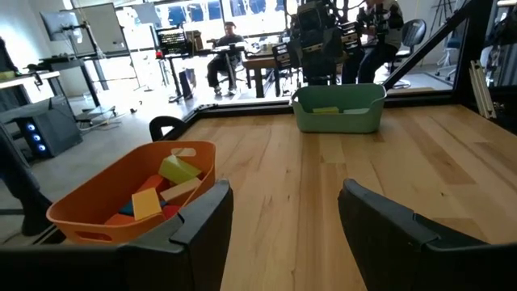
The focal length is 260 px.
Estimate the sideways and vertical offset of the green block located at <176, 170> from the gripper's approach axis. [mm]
Left: 139 millimeters / down: 113 millimeters

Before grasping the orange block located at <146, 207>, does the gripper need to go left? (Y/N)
Y

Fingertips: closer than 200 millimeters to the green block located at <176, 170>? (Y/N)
N

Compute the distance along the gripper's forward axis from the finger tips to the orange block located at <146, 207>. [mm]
163 millimeters

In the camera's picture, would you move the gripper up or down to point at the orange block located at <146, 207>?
Down

